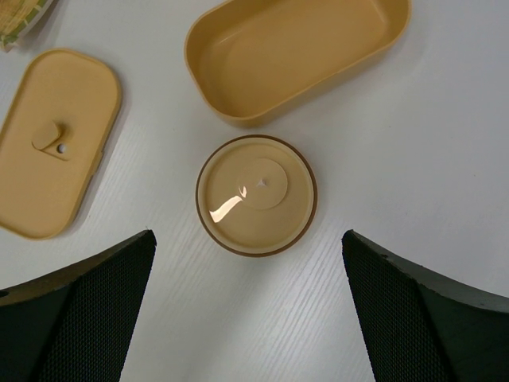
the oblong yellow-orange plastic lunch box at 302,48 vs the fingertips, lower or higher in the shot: higher
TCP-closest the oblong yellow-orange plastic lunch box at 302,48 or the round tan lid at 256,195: round tan lid
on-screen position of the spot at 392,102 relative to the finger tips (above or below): above
